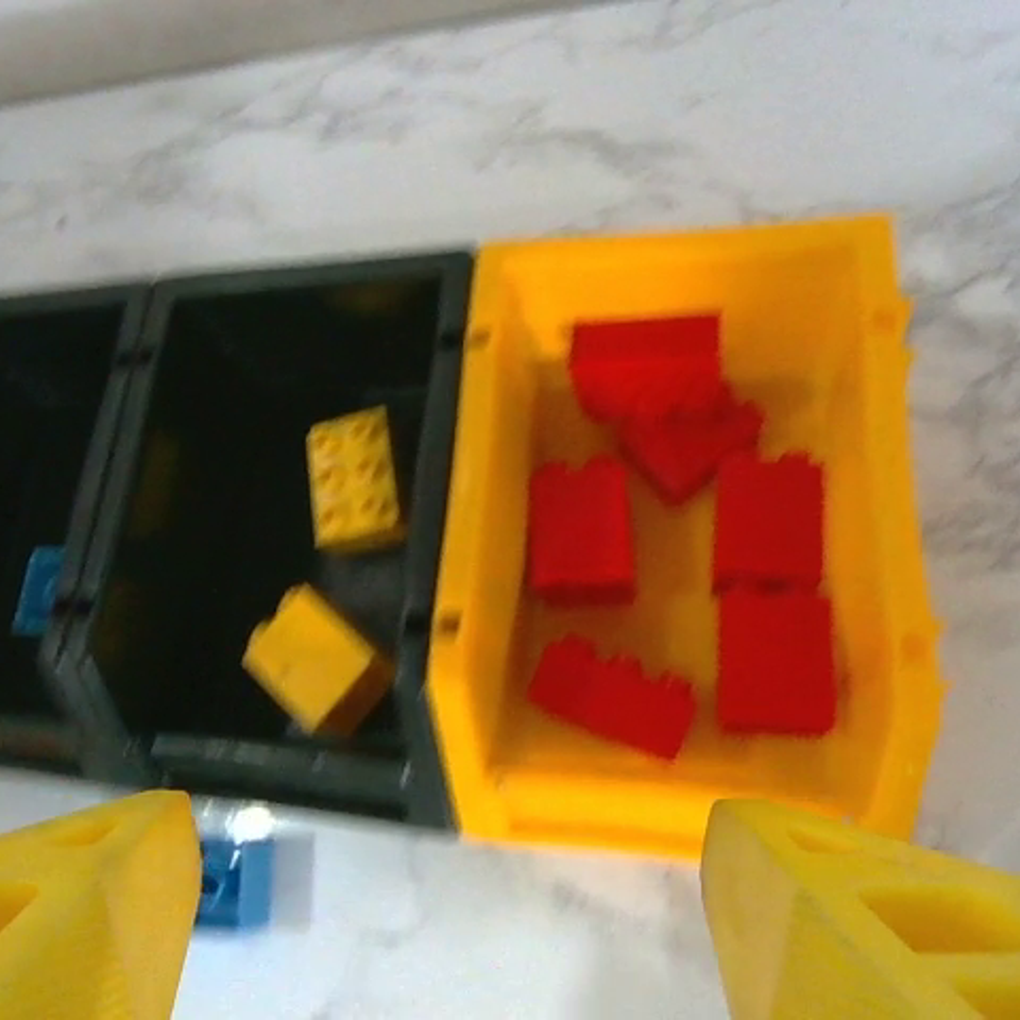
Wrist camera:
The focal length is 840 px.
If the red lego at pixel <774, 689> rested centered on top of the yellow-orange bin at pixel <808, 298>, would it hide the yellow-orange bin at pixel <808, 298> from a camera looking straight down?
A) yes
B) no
B) no
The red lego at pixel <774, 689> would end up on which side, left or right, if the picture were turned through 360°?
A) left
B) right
B) right
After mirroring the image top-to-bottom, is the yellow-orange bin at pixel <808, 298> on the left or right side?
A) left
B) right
B) right
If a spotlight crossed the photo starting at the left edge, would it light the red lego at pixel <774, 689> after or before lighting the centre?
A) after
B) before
A) after
